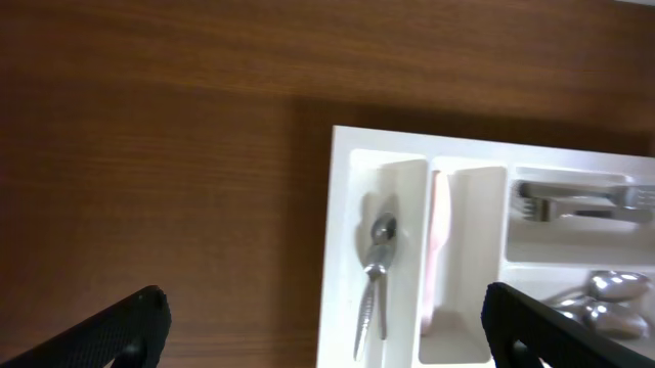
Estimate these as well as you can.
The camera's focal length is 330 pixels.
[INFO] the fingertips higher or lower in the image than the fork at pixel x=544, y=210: lower
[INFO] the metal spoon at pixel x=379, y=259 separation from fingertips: 265 mm
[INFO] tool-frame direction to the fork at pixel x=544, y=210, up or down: down
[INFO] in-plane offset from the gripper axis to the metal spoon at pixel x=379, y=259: 53 mm to the right, 152 mm down
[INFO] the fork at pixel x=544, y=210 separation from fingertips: 374 mm
